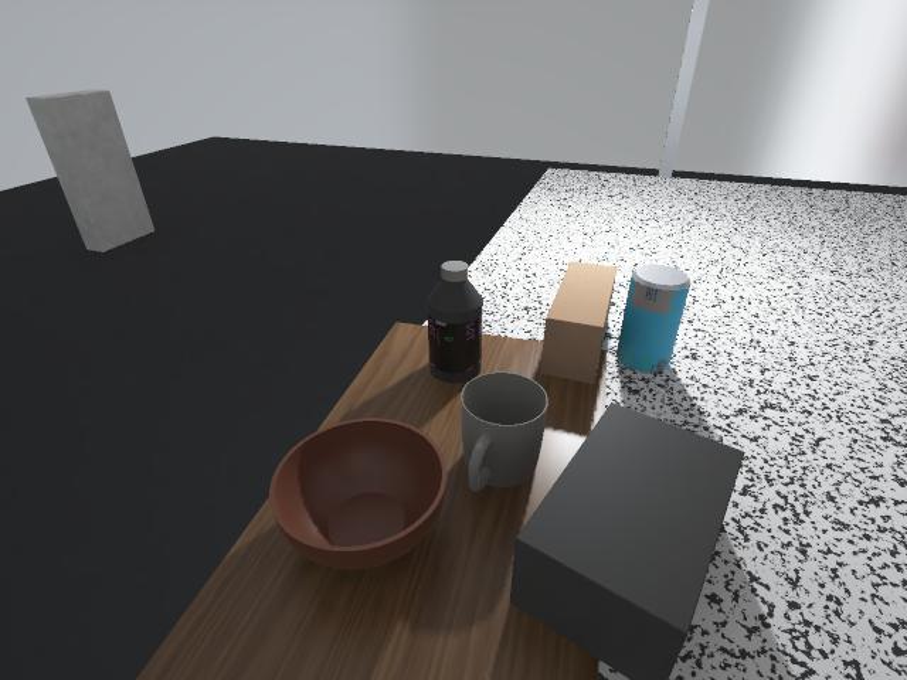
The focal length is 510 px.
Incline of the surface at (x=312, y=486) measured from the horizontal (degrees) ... 52
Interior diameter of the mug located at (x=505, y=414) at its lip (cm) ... 7.7
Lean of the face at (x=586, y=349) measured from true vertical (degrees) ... 0
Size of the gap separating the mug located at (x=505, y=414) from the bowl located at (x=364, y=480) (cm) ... 1.9
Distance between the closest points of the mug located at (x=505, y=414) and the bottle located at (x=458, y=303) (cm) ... 9.4
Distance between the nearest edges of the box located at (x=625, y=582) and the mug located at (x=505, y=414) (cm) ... 4.3
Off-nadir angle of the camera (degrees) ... 58
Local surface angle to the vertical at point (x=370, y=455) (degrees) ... 33
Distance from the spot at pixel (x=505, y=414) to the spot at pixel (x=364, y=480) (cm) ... 15.6
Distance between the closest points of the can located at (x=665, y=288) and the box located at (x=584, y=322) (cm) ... 1.9
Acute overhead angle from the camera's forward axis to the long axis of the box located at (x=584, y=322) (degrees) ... 20
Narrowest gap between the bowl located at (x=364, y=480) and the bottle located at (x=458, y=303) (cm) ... 14.7
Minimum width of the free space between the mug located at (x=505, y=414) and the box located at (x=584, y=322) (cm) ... 11.8
